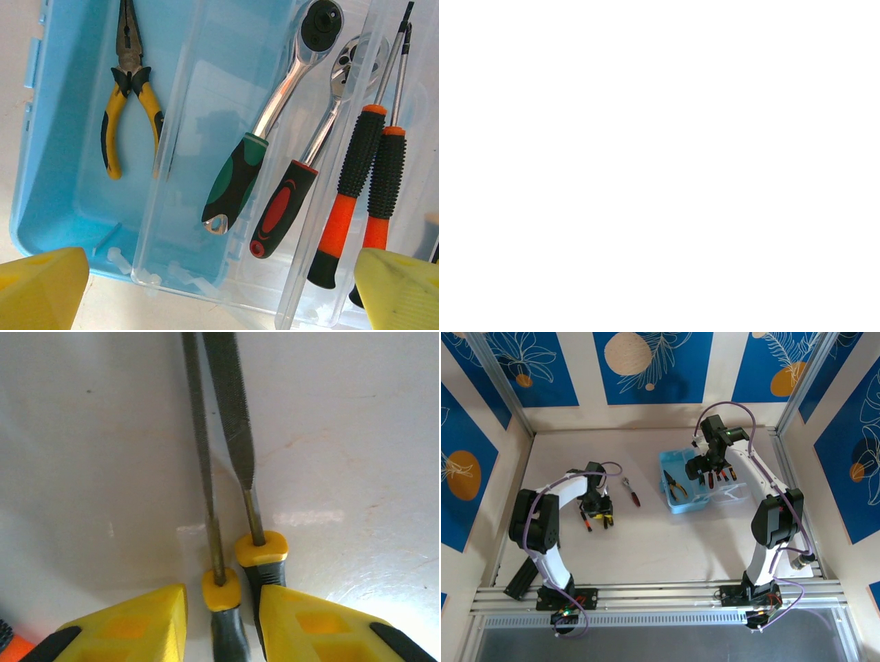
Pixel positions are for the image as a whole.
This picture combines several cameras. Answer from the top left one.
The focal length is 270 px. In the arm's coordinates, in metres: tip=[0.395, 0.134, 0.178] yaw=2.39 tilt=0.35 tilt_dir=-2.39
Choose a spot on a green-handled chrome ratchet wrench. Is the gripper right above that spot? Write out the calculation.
Green-handled chrome ratchet wrench: at (237, 172)
Where the gripper would land: (218, 208)
Offset right in the picture ≈ 0.011 m
Offset up in the picture ≈ 0.022 m
Picture right, in the arm's axes = (cos(yaw), sin(yaw)) = (cos(2.39), sin(2.39)) = (-0.731, 0.683)
Picture up, in the arm's axes = (-sin(yaw), cos(yaw)) = (-0.683, -0.731)
Move = offset right × picture right + offset up × picture up = 0.011 × (-0.731, 0.683) + 0.022 × (-0.683, -0.731) = (-0.023, -0.009) m
New position = tip + move = (0.395, 0.134) + (-0.023, -0.009) = (0.372, 0.125) m
Length of the move = √((-0.023)² + (-0.009)²) = 0.025 m
Lined up (within 0.02 m)? 0.025 ≥ 0.02, so no
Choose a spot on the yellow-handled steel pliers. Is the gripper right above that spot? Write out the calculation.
Yellow-handled steel pliers: at (130, 77)
Where the gripper would land: (218, 208)
Offset right in the picture ≈ -0.074 m
Offset up in the picture ≈ 0.091 m
Picture right, in the arm's axes = (cos(yaw), sin(yaw)) = (cos(2.39), sin(2.39)) = (-0.731, 0.683)
Picture up, in the arm's axes = (-sin(yaw), cos(yaw)) = (-0.683, -0.731)
Move = offset right × picture right + offset up × picture up = -0.074 × (-0.731, 0.683) + 0.091 × (-0.683, -0.731) = (-0.008, -0.117) m
New position = tip + move = (0.395, 0.134) + (-0.008, -0.117) = (0.387, 0.017) m
Length of the move = √((-0.008)² + (-0.117)²) = 0.117 m
Lined up (within 0.02 m)? 0.117 ≥ 0.02, so no
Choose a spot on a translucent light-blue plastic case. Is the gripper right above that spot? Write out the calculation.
Translucent light-blue plastic case: at (55, 206)
Where the gripper would land: (218, 208)
Offset right in the picture ≈ -0.135 m
Offset up in the picture ≈ -0.017 m
Picture right, in the arm's axes = (cos(yaw), sin(yaw)) = (cos(2.39), sin(2.39)) = (-0.731, 0.683)
Picture up, in the arm's axes = (-sin(yaw), cos(yaw)) = (-0.683, -0.731)
Move = offset right × picture right + offset up × picture up = -0.135 × (-0.731, 0.683) + (-0.017) × (-0.683, -0.731) = (0.110, -0.080) m
New position = tip + move = (0.395, 0.134) + (0.110, -0.080) = (0.505, 0.054) m
Length of the move = √(0.110² + (-0.080)²) = 0.136 m
Lined up (within 0.02 m)? 0.136 ≥ 0.02, so no
